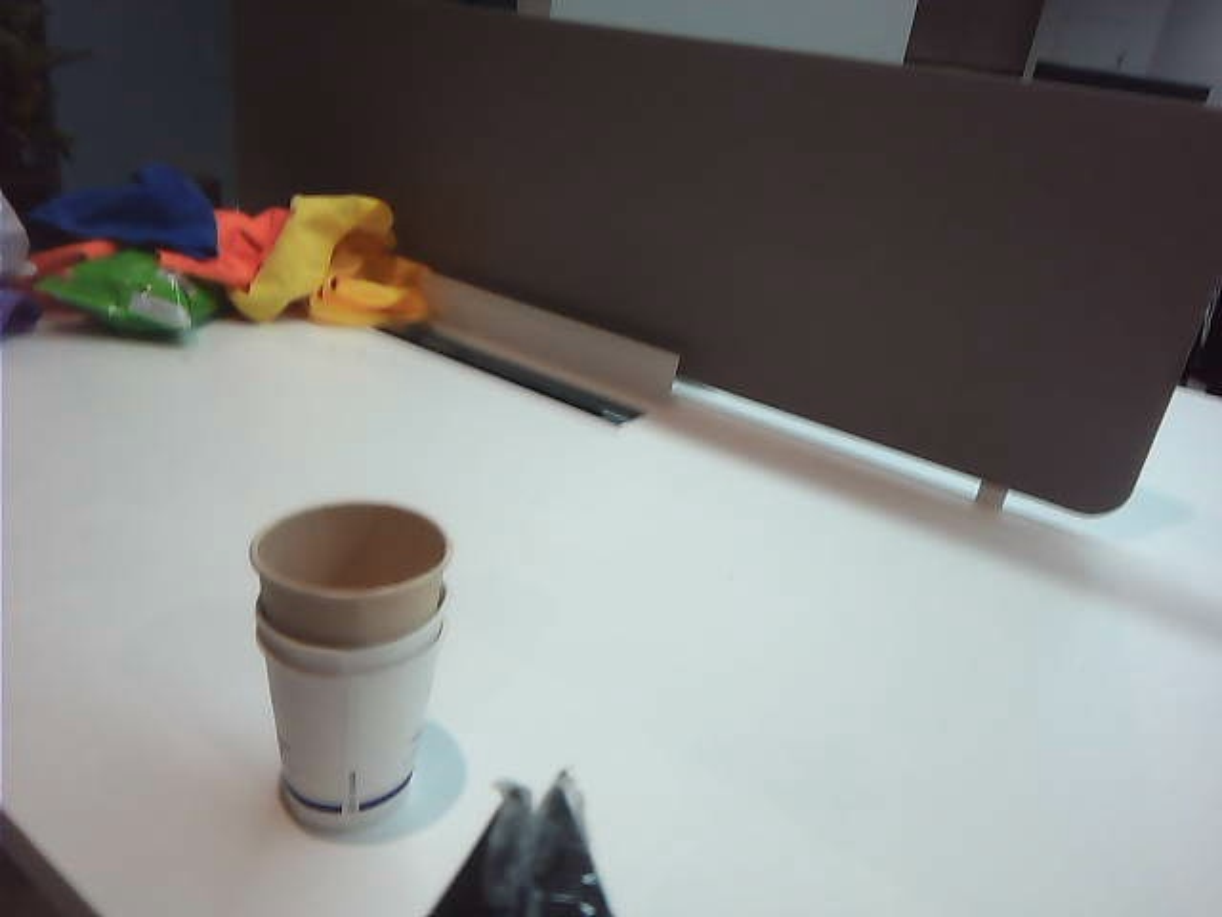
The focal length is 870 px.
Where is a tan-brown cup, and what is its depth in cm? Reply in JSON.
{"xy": [350, 572], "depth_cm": 38.0}
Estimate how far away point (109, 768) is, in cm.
37.8
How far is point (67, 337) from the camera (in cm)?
84.2
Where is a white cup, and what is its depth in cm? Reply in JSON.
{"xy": [350, 705], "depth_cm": 33.3}
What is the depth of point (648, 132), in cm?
86.7
